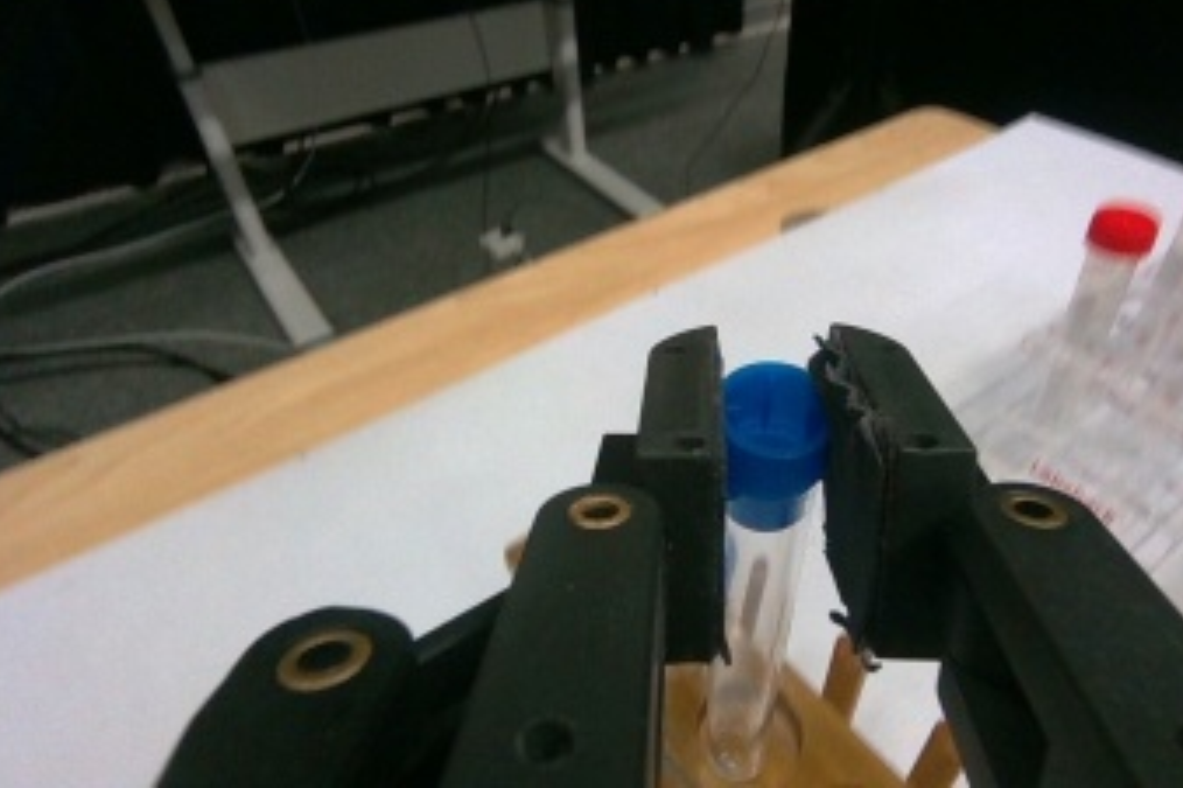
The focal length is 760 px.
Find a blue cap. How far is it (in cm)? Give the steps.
Position in the image: (775, 411)
Opposite edges: (777, 365), (777, 527)
Apparent size = 527 - 365 = 162 px
Physical size ~ 1.9 cm
Depth = focal length * physical size / apparent size = 760 * 1.9 / 162 = 8.9 cm
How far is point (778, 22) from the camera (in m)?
2.726
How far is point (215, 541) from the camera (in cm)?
30.0
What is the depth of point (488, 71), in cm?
170.4
